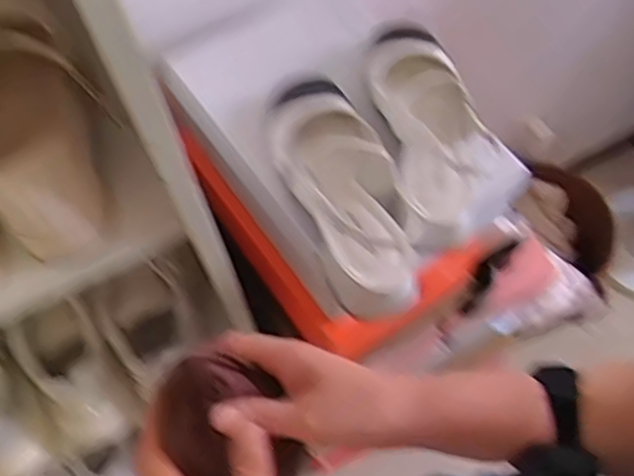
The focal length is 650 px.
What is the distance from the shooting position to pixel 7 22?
0.391 m

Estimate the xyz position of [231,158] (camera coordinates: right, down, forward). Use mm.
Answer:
(-80, -74, 609)

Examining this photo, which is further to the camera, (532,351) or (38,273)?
(532,351)

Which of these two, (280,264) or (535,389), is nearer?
(535,389)

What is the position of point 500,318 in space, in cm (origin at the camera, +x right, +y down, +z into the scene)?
(27.9, 12.3, 99.6)

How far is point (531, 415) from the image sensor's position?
0.386 m

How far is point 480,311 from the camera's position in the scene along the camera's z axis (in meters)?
0.873

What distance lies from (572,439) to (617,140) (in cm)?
178.1

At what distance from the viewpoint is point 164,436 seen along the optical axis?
375 millimetres

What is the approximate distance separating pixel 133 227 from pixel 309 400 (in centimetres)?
15.7

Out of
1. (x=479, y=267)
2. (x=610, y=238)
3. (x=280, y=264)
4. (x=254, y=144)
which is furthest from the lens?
(x=610, y=238)

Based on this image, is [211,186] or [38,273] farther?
[211,186]

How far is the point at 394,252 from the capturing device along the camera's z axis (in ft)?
1.598

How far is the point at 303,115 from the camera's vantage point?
0.571 m

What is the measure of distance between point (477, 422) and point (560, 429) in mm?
48

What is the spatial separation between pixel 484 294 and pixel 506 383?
0.460 m

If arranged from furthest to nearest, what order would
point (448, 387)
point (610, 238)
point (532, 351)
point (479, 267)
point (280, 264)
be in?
point (610, 238), point (532, 351), point (479, 267), point (280, 264), point (448, 387)

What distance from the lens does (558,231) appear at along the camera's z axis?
1.528 metres

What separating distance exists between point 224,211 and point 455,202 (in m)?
0.265

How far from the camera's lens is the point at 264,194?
58.3cm

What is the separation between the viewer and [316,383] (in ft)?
1.244

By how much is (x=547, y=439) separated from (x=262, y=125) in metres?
0.350

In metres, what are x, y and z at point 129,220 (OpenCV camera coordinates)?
(-0.120, -0.011, 0.416)
